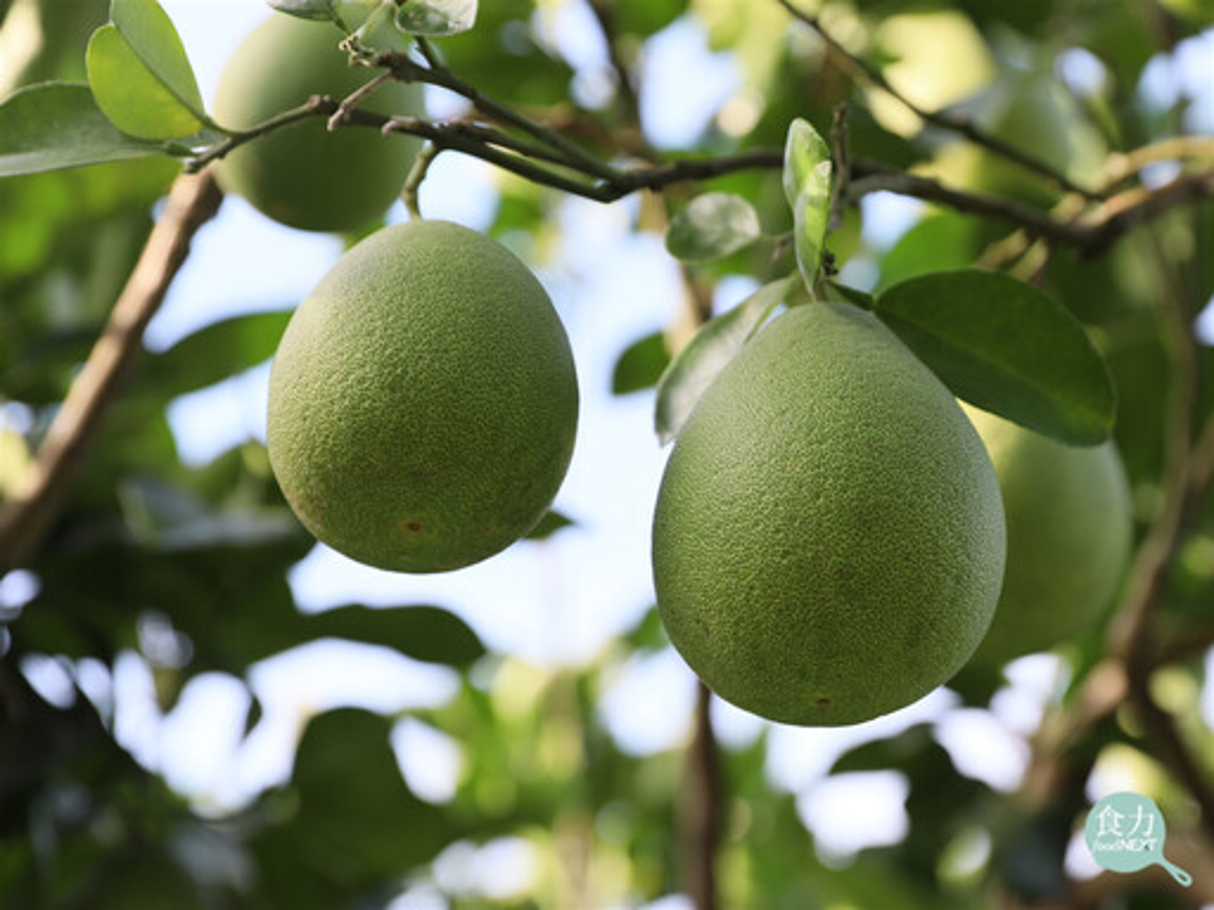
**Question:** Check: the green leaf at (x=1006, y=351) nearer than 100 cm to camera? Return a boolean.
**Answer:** True

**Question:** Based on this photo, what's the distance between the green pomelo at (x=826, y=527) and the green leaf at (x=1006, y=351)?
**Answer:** About 164 mm.

